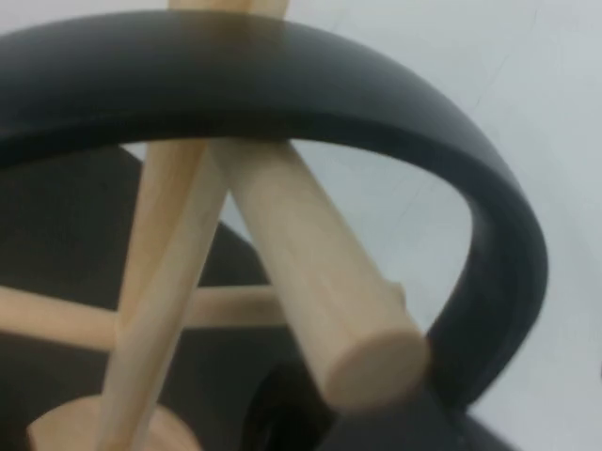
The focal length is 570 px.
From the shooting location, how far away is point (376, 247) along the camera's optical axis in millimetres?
497

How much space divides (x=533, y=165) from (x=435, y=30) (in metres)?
0.13

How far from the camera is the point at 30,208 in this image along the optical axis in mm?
469

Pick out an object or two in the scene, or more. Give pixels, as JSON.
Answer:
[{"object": "headband", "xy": [283, 85]}, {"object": "peg", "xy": [310, 273]}]

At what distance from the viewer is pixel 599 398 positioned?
0.45 meters

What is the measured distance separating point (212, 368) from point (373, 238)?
7.07 inches

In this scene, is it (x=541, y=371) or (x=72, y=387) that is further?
(x=541, y=371)

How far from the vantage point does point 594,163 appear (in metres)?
0.42

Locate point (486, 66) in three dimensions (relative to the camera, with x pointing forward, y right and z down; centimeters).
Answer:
(43.7, 14.7, -12.7)

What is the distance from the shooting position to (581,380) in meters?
0.45

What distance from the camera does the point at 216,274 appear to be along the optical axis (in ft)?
1.60

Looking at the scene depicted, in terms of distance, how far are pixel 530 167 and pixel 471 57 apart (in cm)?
9.6

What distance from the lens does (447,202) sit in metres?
0.47

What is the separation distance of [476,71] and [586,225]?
5.68 inches

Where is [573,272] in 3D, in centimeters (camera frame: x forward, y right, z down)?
(44.4, 21.7, 3.2)

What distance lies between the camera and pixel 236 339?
0.44 m

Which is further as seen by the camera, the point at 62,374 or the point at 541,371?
the point at 541,371
